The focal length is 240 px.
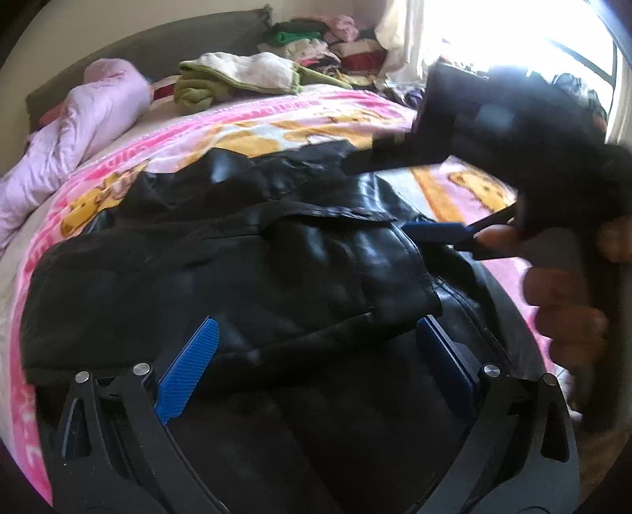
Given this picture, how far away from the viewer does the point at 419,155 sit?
3.77 inches

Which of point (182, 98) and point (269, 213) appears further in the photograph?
point (182, 98)

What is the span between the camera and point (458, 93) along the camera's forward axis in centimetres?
6.1

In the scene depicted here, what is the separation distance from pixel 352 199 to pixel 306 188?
0.048 m

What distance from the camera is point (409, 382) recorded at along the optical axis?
0.135m

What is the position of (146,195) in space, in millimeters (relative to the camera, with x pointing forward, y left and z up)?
(244, 210, 70)

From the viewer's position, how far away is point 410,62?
129.5 centimetres

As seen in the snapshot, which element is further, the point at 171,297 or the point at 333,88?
the point at 333,88

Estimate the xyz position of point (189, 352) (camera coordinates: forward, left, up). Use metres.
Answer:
(0.081, 0.050, -0.039)

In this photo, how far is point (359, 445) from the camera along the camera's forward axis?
10.9 cm

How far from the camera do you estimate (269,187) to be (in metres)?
0.236

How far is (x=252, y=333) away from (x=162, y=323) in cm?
6.8

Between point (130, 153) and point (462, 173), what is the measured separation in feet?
2.265

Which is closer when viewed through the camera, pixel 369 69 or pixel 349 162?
pixel 349 162

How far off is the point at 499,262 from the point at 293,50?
171.3cm

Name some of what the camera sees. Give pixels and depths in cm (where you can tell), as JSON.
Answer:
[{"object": "pink cartoon blanket", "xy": [277, 119], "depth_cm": 49.8}, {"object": "black leather jacket", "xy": [277, 269], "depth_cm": 16.0}, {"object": "lilac quilt", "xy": [91, 131]}]

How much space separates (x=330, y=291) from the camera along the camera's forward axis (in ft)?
0.473

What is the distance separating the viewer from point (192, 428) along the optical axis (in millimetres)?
104
